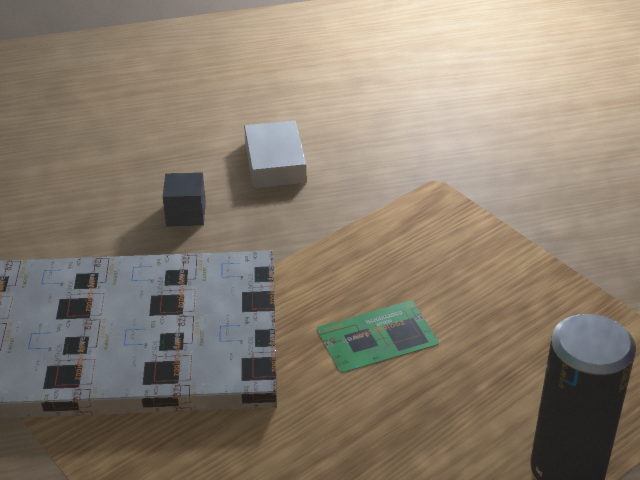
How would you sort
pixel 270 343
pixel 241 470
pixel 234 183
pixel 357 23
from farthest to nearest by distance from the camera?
1. pixel 357 23
2. pixel 234 183
3. pixel 270 343
4. pixel 241 470

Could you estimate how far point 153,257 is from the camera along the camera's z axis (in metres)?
0.974

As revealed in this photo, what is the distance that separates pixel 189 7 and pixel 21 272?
0.467m

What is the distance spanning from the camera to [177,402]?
860 mm

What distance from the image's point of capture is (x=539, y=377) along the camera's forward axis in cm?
88.9

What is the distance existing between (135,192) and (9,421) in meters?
0.283

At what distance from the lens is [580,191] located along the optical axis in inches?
41.93

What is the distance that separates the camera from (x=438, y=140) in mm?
1129

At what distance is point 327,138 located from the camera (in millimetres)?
1133

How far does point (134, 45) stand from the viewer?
127.0 cm

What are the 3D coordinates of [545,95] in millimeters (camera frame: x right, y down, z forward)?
(233, -149, 1187)

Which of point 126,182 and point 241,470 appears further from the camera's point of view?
point 126,182

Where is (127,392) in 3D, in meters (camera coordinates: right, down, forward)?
(-0.144, 0.114, 0.858)

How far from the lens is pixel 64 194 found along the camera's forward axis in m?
1.069

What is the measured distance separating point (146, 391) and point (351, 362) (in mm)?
161

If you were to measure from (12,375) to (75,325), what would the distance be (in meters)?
0.066

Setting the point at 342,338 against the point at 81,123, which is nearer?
the point at 342,338
